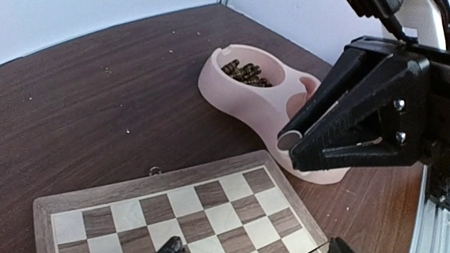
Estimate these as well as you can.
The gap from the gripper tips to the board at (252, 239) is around 17 centimetres.
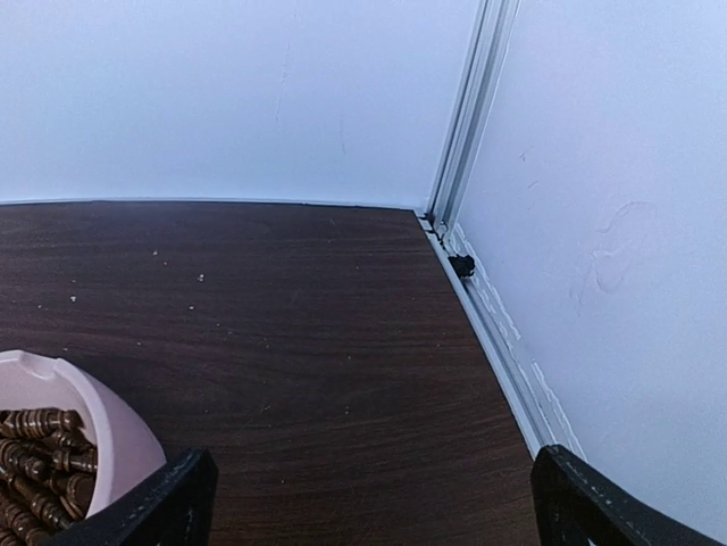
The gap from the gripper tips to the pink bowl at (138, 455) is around 12 centimetres.
